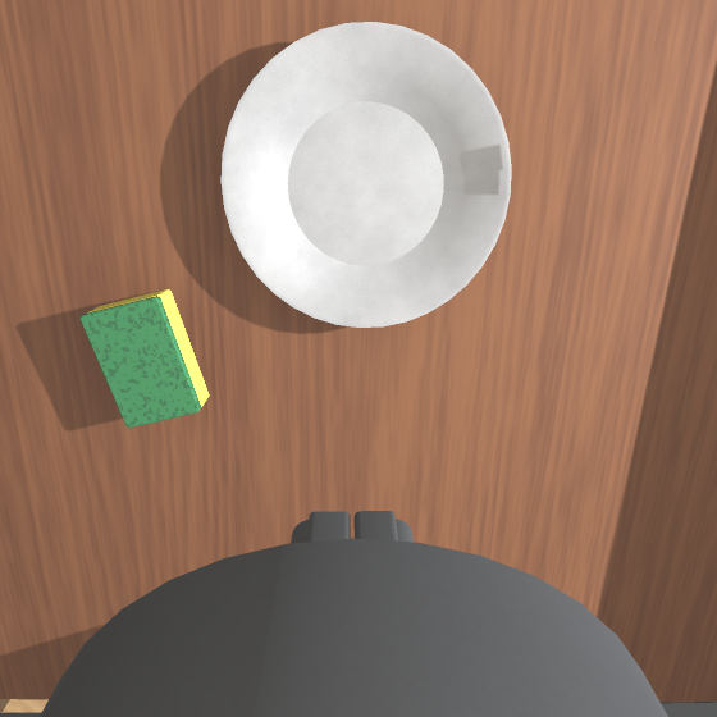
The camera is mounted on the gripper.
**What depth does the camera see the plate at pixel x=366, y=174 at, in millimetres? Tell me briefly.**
Depth: 347 millimeters.

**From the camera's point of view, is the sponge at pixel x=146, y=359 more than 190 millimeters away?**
Yes.

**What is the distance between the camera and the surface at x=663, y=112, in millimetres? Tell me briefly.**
Somewhere near 340 millimeters.

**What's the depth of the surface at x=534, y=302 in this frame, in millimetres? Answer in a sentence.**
The surface at x=534, y=302 sits about 380 millimeters away.

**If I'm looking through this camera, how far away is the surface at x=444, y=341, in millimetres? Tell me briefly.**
Close to 389 millimeters.

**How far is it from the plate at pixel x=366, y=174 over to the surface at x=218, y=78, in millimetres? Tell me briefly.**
Roughly 109 millimeters in a straight line.

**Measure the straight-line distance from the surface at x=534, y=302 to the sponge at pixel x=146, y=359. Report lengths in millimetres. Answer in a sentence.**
That's roughly 273 millimeters.

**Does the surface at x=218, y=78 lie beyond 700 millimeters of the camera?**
No.

